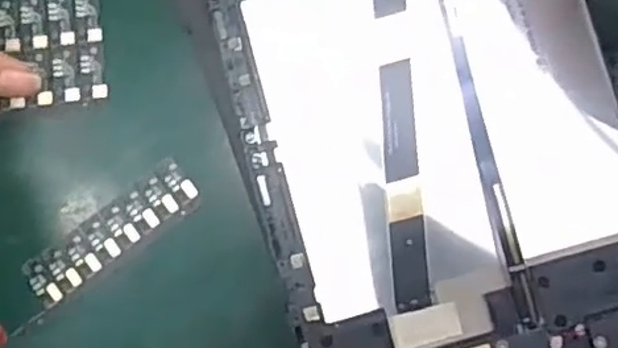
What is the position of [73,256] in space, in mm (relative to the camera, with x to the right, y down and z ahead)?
(-99, 34, 321)

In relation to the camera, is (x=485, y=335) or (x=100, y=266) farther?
(x=100, y=266)

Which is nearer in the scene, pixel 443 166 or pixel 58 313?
pixel 443 166

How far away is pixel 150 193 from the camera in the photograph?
31.8 cm

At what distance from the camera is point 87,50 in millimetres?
320

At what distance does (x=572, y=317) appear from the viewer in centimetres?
28.0

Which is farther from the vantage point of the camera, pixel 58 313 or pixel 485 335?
pixel 58 313

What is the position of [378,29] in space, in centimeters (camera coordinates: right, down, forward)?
(2.8, -5.8, 28.7)

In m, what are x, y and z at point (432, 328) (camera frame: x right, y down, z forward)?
(0.048, 0.059, 0.288)

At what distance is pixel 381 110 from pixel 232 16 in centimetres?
7.0

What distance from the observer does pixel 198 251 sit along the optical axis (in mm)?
317

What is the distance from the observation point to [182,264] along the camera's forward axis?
1.044 ft

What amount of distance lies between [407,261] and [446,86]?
7.0 centimetres

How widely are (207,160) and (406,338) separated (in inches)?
4.32

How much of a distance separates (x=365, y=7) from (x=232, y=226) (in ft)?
0.351

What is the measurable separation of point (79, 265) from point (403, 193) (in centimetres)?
14.1

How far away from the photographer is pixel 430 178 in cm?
28.7

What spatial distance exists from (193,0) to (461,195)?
0.133 meters

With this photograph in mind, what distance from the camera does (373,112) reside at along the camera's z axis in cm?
29.1

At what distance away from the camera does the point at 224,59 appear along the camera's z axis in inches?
11.47

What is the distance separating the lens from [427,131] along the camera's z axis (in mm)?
288
